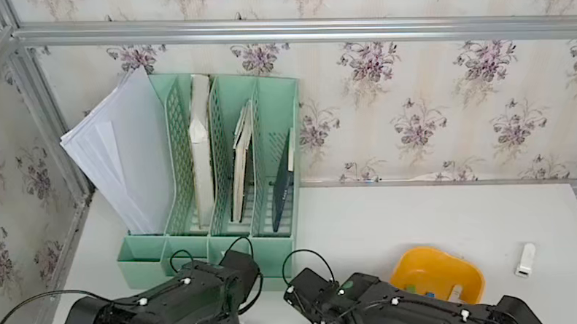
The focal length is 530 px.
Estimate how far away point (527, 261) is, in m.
1.061
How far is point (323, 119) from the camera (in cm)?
114.9
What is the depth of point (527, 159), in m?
1.240
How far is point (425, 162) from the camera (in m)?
1.246
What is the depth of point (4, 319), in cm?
47.2
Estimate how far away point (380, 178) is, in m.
1.279
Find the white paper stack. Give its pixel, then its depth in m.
(125, 146), 0.965 m
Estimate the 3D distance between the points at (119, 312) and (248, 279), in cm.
30.8
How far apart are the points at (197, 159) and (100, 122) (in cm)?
17.6
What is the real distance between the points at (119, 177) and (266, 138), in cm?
33.2
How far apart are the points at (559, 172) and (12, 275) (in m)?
1.202
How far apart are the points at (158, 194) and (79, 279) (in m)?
0.236
